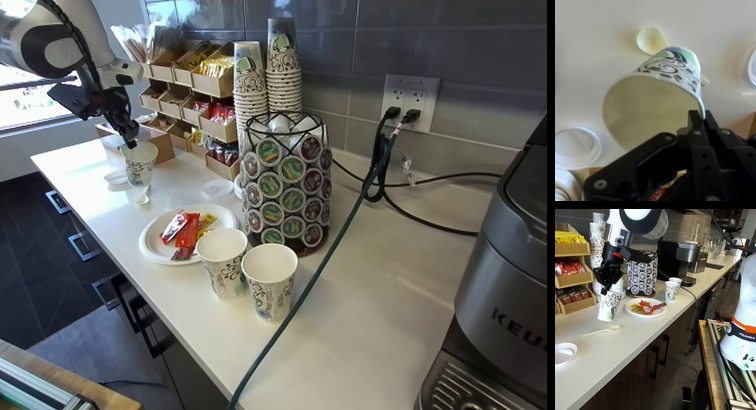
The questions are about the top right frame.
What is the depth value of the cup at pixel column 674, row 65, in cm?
18.3 centimetres

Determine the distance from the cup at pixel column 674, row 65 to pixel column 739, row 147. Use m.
0.101 metres

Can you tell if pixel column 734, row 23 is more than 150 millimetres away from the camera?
yes

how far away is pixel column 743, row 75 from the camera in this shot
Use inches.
13.7 inches

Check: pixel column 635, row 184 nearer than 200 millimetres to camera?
yes

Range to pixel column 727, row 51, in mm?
317 millimetres

